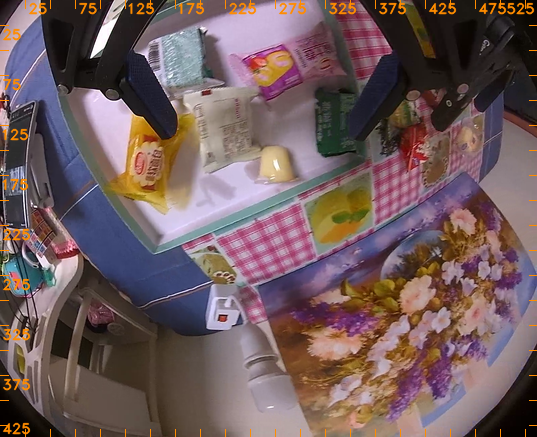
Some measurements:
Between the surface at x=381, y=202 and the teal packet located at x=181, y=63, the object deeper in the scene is the surface at x=381, y=202.
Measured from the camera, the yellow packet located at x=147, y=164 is 158 mm away.
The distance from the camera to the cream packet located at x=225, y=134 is 186 mm.
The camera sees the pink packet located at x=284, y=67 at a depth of 153 mm.
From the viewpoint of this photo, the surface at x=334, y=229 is 315 mm away.
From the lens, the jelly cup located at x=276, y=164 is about 206 mm away.
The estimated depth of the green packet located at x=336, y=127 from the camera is 204 mm.
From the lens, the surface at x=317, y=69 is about 159 mm away.
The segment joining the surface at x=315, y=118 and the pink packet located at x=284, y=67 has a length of 76 mm.
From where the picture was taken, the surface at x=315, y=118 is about 213 mm away.
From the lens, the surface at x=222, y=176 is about 231 mm away.
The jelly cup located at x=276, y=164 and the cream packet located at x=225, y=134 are 60 mm apart.
